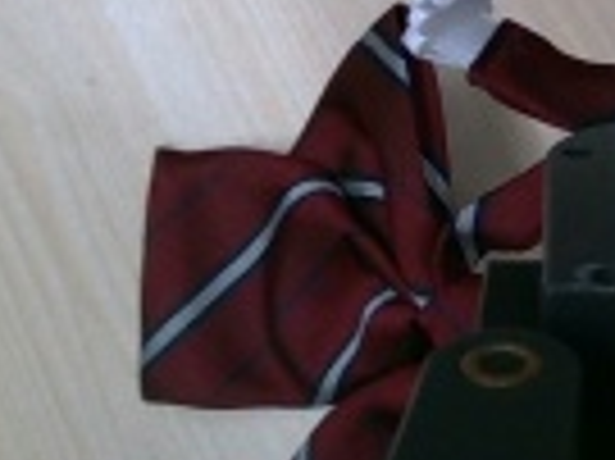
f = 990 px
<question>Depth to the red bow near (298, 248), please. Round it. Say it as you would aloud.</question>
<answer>twenty-two centimetres</answer>
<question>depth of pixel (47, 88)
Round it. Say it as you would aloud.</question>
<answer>twenty-six centimetres</answer>
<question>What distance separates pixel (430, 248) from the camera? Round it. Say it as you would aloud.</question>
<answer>twenty-one centimetres</answer>
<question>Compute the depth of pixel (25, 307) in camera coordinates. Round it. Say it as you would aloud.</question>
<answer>twenty-seven centimetres</answer>
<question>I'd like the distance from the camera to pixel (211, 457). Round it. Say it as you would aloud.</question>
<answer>twenty-five centimetres</answer>
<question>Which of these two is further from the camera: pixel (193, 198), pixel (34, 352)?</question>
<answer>pixel (34, 352)</answer>
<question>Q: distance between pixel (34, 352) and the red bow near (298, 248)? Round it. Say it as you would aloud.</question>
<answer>eight centimetres</answer>
